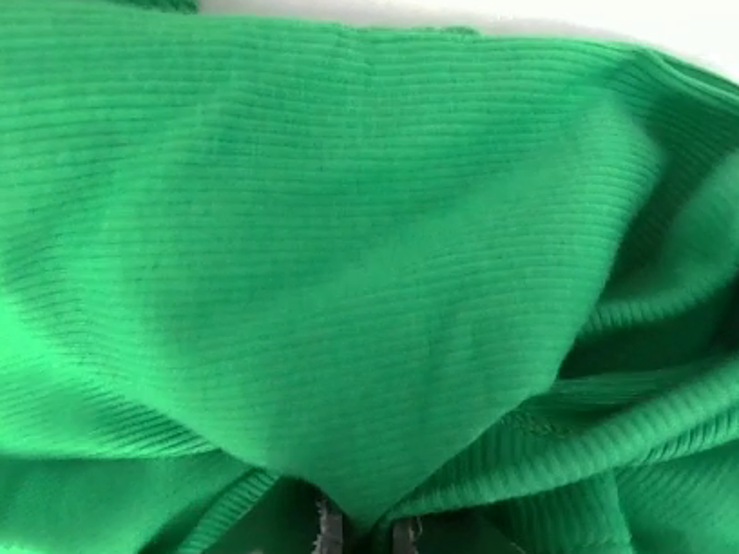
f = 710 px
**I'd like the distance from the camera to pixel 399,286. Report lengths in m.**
about 0.102 meters

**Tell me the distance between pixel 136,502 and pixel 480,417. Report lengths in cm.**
about 7.0 centimeters

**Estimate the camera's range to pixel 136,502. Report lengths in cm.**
about 12.8 centimeters

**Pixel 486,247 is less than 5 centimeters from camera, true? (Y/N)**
N

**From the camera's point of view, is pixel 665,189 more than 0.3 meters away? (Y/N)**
N

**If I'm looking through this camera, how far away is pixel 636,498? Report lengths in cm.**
about 11.2 centimeters

